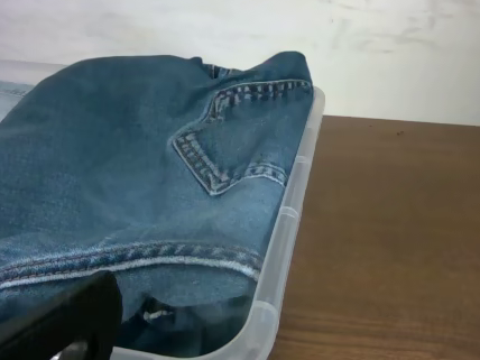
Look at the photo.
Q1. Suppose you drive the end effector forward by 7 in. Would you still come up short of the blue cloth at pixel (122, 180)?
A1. No.

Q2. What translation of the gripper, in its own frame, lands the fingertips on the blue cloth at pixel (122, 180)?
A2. 103 mm to the left, 32 mm down and 121 mm forward.

